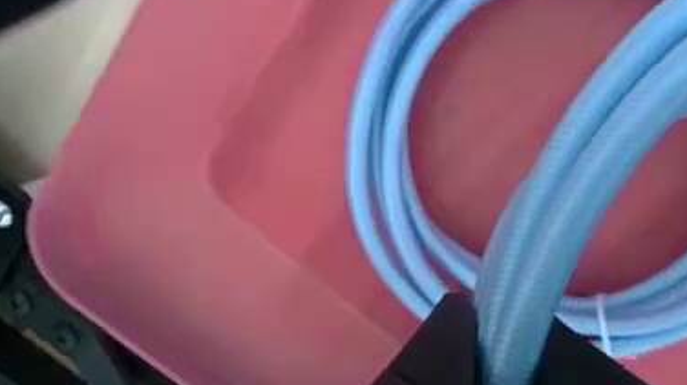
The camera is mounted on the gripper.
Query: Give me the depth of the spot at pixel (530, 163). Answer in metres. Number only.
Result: 0.180
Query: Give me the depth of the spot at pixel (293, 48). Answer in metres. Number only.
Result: 0.198
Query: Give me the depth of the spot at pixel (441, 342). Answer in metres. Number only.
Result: 0.082
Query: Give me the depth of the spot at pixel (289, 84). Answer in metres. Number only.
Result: 0.202
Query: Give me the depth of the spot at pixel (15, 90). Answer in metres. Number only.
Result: 0.239
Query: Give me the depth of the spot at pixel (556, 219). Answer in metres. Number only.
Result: 0.075
